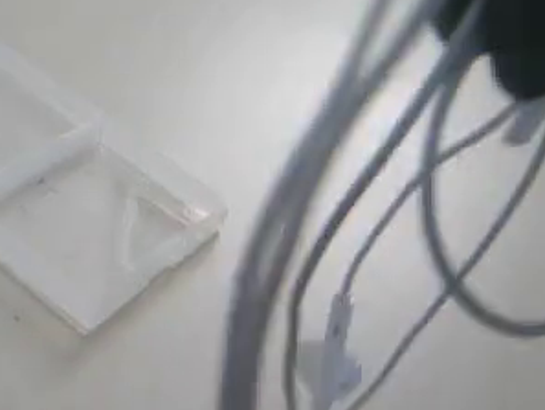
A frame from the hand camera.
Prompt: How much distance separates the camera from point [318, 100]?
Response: 23.3 inches

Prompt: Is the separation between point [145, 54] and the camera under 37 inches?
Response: yes

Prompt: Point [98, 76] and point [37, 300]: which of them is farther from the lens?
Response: point [98, 76]

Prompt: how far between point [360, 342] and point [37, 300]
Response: 6.2 inches

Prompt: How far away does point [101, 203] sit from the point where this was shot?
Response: 18.4 inches

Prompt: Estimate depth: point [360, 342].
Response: 17.6 inches

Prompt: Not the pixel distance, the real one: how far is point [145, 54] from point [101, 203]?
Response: 5.7 inches

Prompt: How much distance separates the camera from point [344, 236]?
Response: 19.8 inches

